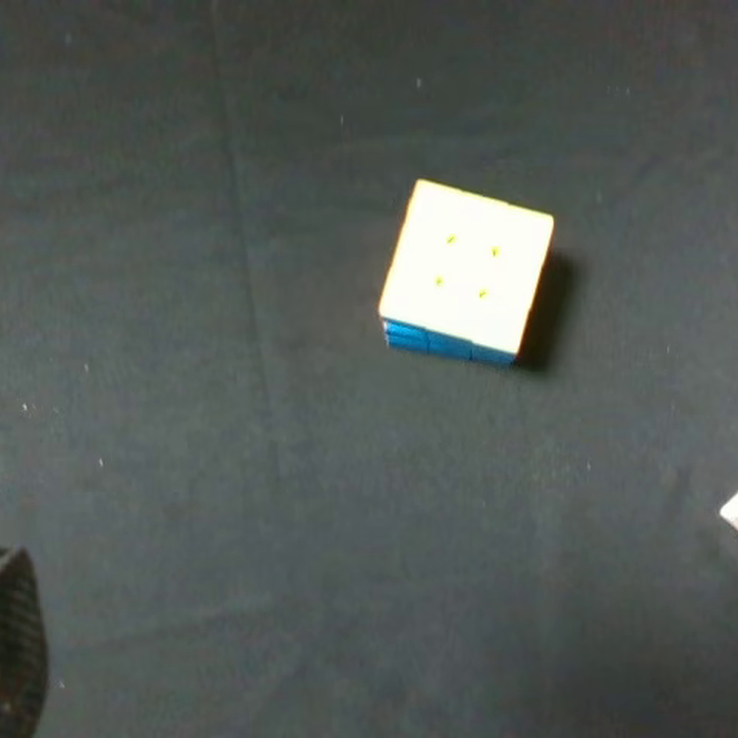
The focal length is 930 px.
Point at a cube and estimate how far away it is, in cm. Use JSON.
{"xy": [471, 252], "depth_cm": 36.7}
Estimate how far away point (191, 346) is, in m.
0.41
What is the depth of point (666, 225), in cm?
42.1
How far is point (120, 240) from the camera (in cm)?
41.9
